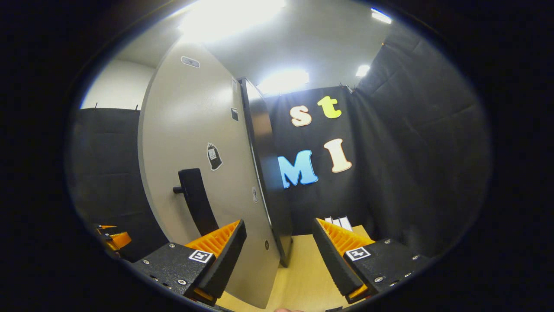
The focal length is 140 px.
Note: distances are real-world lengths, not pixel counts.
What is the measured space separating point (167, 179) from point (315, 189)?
95.3 centimetres

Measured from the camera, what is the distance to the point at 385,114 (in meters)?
0.666

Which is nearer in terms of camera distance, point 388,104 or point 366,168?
point 388,104

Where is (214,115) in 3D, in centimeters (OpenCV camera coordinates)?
(-13.5, -10.7, 25.9)

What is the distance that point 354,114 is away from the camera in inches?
40.64

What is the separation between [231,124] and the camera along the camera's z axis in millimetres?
335

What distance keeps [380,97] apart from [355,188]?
0.778 m

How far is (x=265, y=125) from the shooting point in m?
0.638

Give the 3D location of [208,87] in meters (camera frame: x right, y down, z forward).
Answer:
(-0.154, -0.180, 0.240)

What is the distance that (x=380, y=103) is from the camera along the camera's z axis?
705 millimetres

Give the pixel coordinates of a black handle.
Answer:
(197, 203)

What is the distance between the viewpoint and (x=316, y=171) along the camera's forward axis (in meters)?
1.002

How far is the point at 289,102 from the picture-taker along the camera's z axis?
4.361 feet

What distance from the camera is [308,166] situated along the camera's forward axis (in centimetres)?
101.9

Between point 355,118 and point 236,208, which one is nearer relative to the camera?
point 236,208

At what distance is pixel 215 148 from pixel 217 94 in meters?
0.160

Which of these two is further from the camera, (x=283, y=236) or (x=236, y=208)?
(x=283, y=236)

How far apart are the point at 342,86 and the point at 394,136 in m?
0.961
